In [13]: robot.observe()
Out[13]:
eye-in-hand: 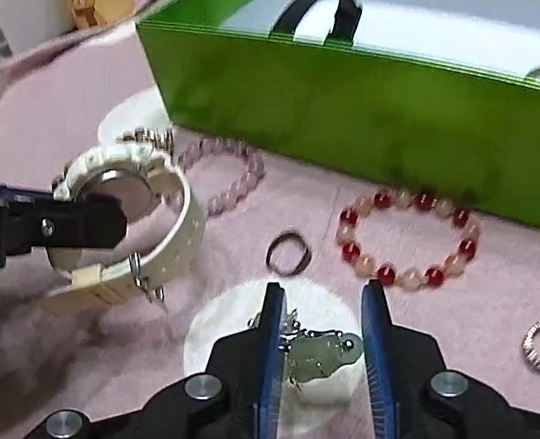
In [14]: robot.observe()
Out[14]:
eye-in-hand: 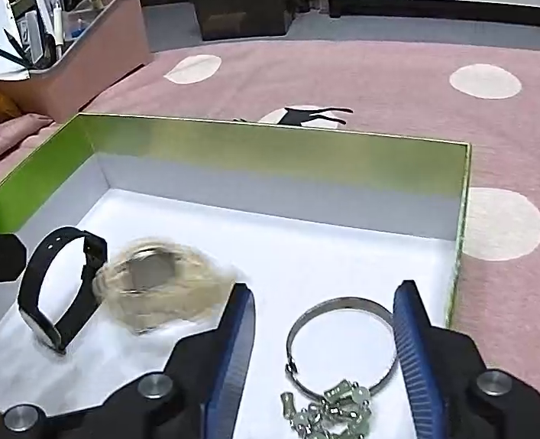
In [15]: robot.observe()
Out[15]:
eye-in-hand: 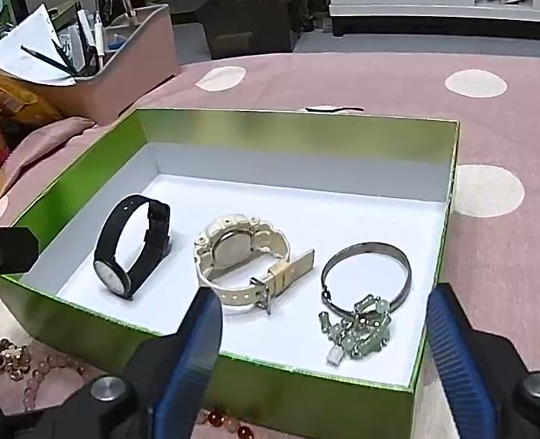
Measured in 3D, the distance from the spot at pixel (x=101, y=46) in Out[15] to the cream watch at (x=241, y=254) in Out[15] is 386 mm.
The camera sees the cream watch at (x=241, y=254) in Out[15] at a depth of 322 mm.
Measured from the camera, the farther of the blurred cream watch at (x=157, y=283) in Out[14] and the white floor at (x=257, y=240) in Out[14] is the white floor.
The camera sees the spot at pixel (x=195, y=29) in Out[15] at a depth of 2361 mm.
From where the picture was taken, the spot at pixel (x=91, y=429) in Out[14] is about 77 mm away.
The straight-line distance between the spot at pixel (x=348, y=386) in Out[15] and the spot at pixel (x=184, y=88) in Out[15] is 505 mm.
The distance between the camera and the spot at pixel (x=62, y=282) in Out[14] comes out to 300 mm.
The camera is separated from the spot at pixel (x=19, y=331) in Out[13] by 205 mm.
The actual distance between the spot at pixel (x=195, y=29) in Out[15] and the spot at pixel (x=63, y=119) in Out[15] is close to 2026 mm.
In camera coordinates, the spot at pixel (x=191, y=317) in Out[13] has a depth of 195 mm.
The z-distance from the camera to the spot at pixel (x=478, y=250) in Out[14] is 264 mm.
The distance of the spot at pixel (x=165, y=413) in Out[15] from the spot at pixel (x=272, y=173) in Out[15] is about 313 mm.
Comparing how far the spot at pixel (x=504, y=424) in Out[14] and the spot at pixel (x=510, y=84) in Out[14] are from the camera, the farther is the spot at pixel (x=510, y=84) in Out[14].
